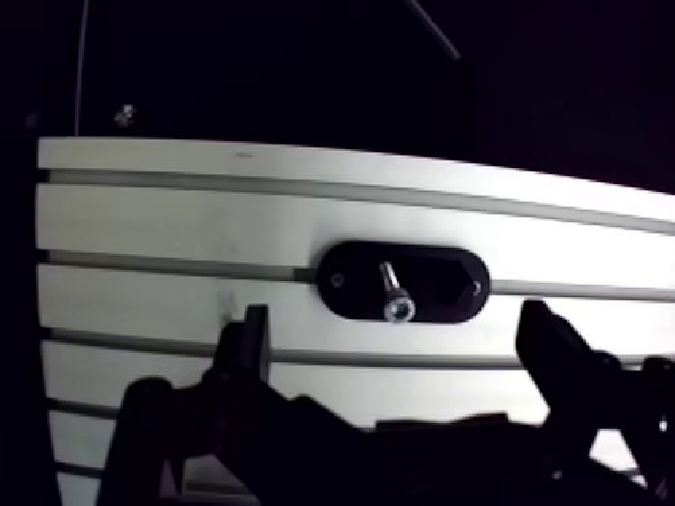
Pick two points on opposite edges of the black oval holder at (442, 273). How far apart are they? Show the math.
Actual size ≈ 10.4 cm
Edge pixels: (315, 278), (489, 286)
Apparent size = √((489 − 315)² + (286 − 278)²) = 174 px
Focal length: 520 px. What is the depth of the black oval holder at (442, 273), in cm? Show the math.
Depth = focal length × actual size / apparent size = 520 × 10.4 / 174 = 31.1 cm
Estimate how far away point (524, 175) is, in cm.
29.7
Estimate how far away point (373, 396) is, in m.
0.31
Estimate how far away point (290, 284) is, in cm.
30.1
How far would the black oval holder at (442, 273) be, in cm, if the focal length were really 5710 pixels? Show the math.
Depth = focal length × actual size / apparent size = 5710 × 10.4 / 174 = 341.3 cm
